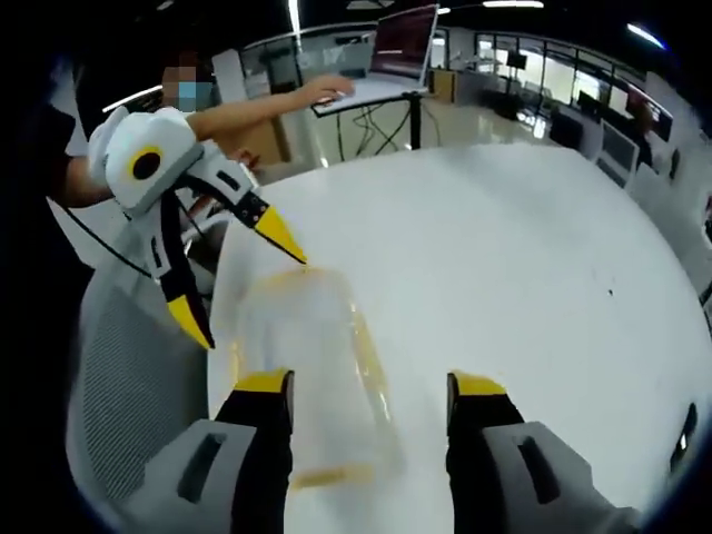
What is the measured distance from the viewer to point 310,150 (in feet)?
6.06

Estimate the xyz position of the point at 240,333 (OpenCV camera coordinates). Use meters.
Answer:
(-0.155, 0.077, 0.256)

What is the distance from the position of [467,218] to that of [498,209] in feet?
0.24

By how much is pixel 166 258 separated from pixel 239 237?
255mm

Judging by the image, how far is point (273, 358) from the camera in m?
0.23

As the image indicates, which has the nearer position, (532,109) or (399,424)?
(399,424)

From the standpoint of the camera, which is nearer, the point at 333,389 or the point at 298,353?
the point at 333,389

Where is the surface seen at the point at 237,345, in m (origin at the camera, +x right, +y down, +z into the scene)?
(-0.155, 0.090, 0.246)

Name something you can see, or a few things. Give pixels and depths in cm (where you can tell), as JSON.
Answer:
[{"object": "laptop", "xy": [403, 45]}, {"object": "chair", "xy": [117, 389]}, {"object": "container", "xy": [306, 356], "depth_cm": 23.3}]

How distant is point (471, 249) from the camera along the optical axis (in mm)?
299

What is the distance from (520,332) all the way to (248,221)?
286 millimetres

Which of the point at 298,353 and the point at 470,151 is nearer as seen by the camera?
the point at 298,353

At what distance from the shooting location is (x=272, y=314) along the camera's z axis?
0.883 feet

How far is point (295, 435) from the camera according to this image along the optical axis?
18.0 centimetres

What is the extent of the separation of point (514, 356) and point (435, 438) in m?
0.12

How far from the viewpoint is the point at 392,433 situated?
0.578ft

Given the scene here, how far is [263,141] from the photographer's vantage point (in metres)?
1.56

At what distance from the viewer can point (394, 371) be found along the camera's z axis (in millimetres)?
214
